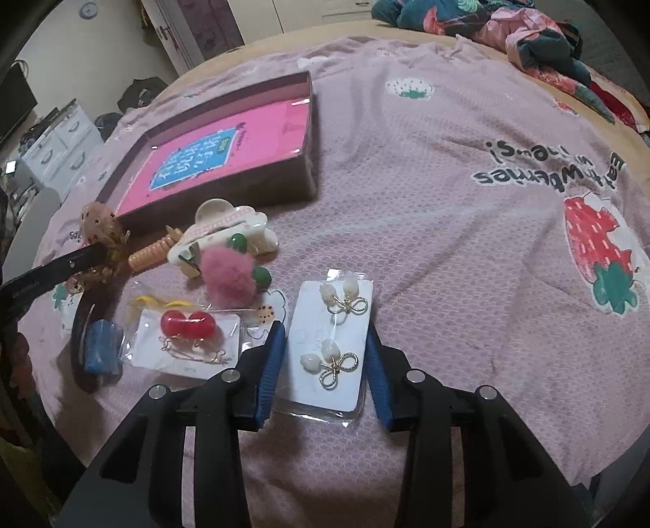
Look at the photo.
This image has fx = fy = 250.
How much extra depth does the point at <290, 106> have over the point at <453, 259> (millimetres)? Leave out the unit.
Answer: 153
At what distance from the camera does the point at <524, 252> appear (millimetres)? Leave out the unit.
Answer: 117
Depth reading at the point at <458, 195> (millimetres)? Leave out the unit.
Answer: 154
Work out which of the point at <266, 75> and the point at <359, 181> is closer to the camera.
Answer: point at <359, 181>
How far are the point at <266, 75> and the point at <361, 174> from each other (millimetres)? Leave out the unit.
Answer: 369
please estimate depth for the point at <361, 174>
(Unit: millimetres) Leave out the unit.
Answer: 183
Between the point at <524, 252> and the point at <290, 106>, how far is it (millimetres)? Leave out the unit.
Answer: 313
